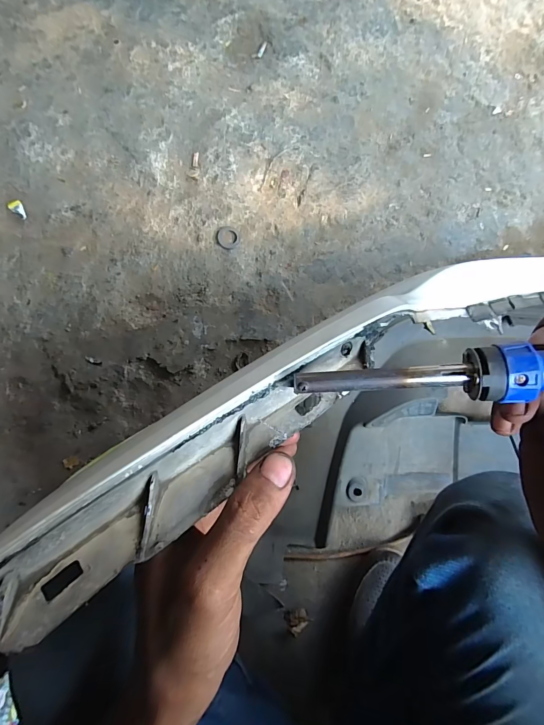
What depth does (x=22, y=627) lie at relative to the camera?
140 millimetres

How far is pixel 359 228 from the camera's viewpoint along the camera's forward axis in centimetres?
67.6

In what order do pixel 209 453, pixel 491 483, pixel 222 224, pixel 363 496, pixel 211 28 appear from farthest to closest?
pixel 211 28
pixel 222 224
pixel 363 496
pixel 491 483
pixel 209 453

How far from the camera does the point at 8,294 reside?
2.198 feet

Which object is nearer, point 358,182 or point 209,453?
point 209,453

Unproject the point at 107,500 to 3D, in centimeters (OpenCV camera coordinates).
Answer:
(-7.4, 6.2, 15.9)

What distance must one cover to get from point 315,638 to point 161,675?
51.0cm

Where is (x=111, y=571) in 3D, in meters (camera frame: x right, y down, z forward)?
(-0.069, 0.090, 0.153)

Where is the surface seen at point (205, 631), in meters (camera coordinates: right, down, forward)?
(-0.028, 0.114, 0.151)

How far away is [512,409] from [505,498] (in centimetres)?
13.0

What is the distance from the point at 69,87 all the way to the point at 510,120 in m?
0.91

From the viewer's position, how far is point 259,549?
58.8cm

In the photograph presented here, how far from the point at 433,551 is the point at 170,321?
1.745 ft

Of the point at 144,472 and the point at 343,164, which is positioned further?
the point at 343,164

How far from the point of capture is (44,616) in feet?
0.47

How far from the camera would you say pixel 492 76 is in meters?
0.75

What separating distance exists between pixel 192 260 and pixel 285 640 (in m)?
0.67

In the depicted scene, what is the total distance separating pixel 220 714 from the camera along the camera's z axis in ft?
0.93

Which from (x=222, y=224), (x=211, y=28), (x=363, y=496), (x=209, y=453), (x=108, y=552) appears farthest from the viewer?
(x=211, y=28)

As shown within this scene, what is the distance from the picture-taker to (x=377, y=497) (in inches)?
23.55

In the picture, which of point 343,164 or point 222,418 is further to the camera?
point 343,164

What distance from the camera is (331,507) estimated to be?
59.4 cm

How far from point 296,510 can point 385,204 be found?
1.945 ft
